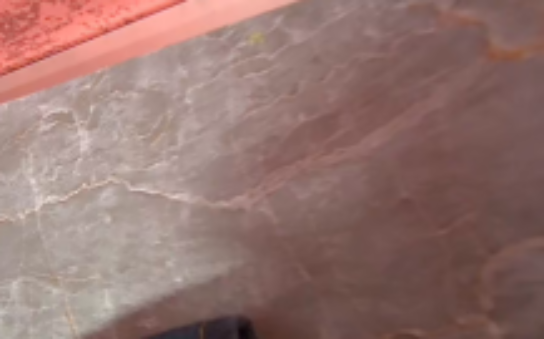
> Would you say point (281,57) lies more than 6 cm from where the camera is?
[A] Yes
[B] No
A
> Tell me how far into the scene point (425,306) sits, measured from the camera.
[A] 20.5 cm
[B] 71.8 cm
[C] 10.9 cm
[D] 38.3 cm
C
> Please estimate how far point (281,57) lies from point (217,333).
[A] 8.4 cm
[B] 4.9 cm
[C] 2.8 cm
A
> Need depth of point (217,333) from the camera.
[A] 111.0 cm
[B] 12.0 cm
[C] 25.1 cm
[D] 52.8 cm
B
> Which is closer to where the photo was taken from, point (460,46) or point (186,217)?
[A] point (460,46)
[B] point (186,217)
A
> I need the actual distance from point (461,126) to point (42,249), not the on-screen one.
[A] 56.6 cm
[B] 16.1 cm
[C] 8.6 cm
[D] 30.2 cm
B
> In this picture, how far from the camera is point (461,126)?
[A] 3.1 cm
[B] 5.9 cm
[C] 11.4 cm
C
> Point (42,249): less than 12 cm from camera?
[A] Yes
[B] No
B
